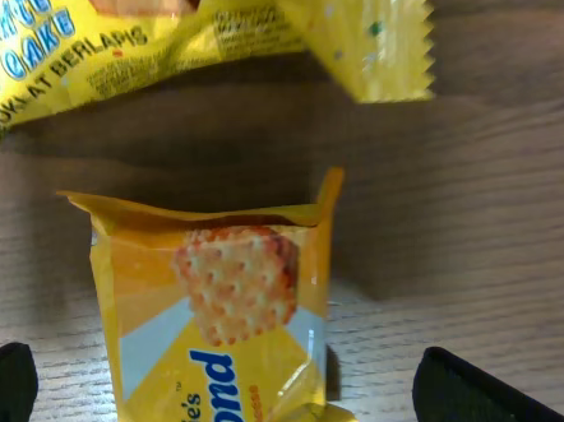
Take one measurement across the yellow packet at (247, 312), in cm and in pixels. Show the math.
Physical span ≈ 4.9 cm
Edge pixels: (103, 325), (325, 305)
Span in pixels = √((325 - 103)² + (325 - 305)²) = 223 px
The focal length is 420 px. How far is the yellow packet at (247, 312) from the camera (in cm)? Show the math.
Distance from the camera = focal length × physical span / span in pixels = 420 × 4.9 / 223 = 9.2 cm
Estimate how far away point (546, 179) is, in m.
0.108
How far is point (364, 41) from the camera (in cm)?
7.1
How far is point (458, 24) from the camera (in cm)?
10.2
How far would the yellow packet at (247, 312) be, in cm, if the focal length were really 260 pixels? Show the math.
Distance from the camera = focal length × physical span / span in pixels = 260 × 4.9 / 223 = 5.7 cm
